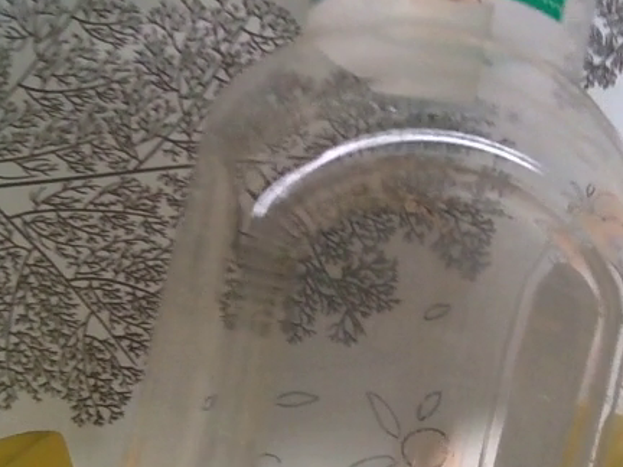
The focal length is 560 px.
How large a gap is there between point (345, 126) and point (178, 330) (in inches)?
2.04

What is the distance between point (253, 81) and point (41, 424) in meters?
0.08

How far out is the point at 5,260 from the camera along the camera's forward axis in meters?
0.11

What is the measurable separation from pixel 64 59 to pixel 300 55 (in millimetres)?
46

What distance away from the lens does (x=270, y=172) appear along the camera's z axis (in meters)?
0.11

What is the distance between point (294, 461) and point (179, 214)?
0.177 ft

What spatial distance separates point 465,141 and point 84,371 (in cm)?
8.7

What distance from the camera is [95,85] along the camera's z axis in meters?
0.11

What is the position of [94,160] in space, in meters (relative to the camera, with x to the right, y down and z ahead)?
(-0.042, -0.014, 0.110)

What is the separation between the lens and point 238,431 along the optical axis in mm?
110

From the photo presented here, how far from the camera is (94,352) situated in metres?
0.11

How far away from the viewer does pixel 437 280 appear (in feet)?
0.37

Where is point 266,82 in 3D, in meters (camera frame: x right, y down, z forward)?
(-0.009, -0.030, 0.112)

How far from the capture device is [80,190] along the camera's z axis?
110 millimetres

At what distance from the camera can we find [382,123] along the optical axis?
4.37 inches

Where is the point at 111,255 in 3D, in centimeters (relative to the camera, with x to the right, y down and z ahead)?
(-3.9, 0.4, 11.0)

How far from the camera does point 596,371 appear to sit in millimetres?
114

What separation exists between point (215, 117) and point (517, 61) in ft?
0.20
